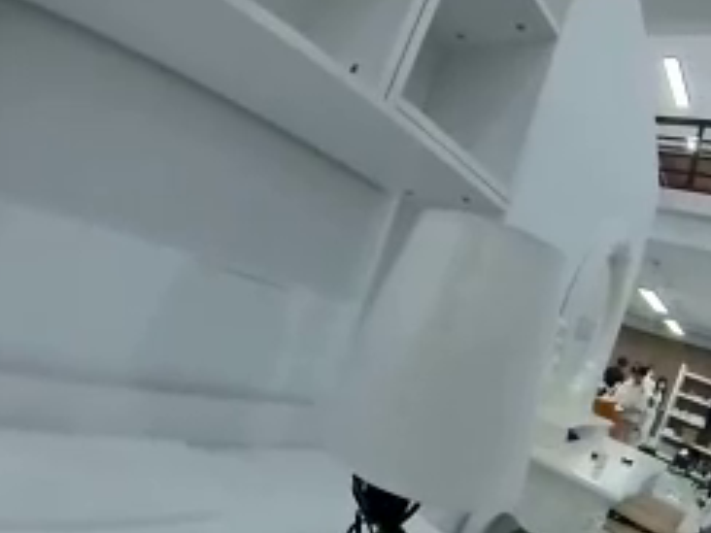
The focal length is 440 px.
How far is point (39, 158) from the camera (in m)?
0.40
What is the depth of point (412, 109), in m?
0.48
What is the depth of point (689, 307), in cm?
417.3
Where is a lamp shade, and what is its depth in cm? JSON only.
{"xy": [464, 362], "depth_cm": 25.4}
